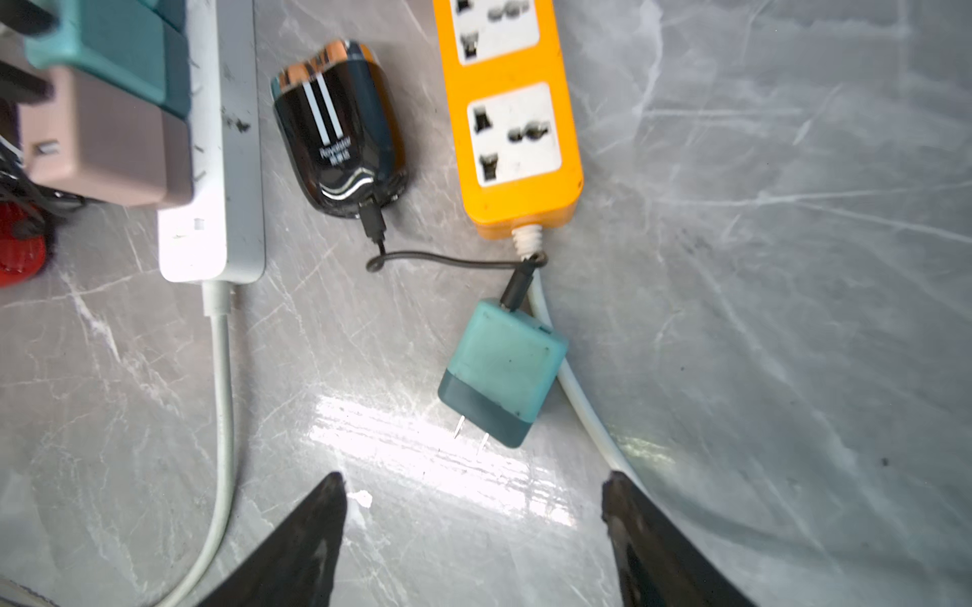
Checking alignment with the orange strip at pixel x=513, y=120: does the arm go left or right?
Right.
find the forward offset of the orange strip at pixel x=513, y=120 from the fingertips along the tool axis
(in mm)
92 millimeters.
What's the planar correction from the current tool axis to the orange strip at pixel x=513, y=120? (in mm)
14 millimeters to the right, 86 millimeters up.
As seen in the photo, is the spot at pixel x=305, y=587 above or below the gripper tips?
Below.
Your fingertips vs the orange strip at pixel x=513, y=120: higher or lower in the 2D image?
Lower.
